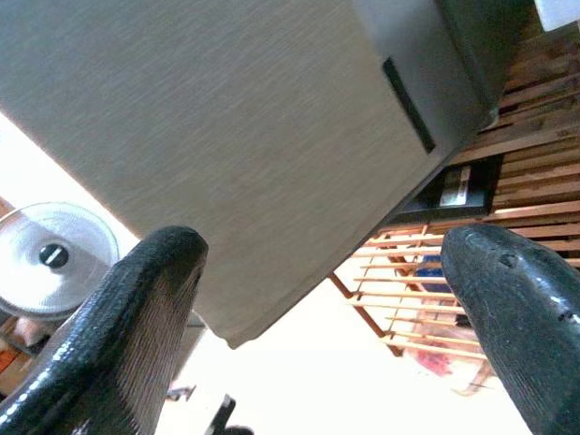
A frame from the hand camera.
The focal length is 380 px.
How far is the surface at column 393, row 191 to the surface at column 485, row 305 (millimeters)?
389 millimeters.
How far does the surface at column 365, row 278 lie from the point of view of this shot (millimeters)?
949 millimeters.
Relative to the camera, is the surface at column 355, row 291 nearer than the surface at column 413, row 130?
No.
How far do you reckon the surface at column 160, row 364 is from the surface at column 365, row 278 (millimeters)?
908 millimeters.
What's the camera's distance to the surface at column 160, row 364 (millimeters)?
74 millimeters.
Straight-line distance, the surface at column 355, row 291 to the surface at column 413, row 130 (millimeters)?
550 millimeters.
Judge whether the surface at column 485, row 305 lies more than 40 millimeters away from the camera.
Yes.
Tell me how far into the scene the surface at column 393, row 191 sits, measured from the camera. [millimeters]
459 millimeters.
